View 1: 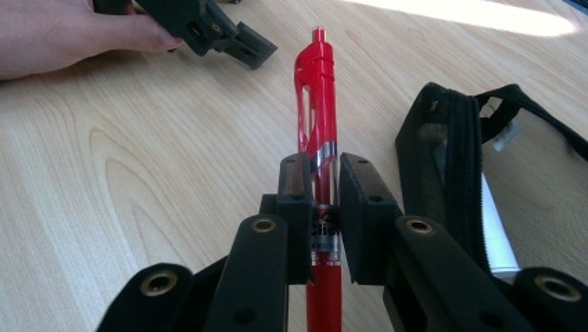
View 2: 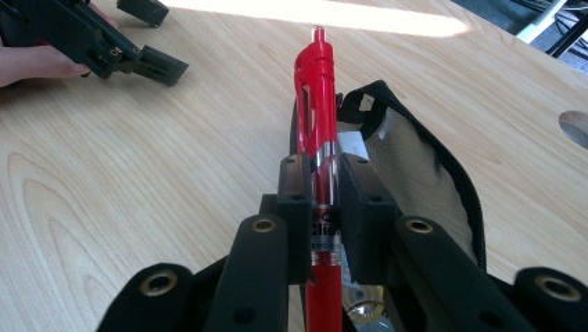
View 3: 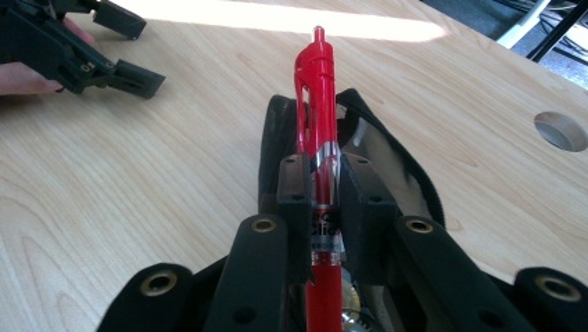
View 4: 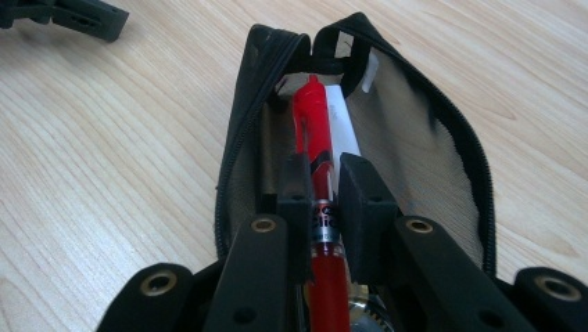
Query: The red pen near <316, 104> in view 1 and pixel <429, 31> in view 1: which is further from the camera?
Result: The more distant is pixel <429, 31> in view 1.
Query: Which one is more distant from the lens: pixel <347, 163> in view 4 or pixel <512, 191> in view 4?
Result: Pixel <512, 191> in view 4 is the farther one.
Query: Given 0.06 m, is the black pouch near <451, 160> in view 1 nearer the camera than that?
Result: No.
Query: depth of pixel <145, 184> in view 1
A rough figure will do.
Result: The depth is 0.19 m.
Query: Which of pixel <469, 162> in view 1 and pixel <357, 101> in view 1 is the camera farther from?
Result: That would be pixel <357, 101> in view 1.
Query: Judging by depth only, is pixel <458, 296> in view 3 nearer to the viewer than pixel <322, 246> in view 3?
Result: Yes.
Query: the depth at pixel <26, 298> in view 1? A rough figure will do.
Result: 0.16 m, roughly.
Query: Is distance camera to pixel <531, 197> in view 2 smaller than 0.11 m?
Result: No.
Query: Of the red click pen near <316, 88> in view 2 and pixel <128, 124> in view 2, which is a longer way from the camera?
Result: Pixel <128, 124> in view 2, it's more distant.
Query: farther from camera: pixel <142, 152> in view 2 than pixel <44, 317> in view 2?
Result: Yes.
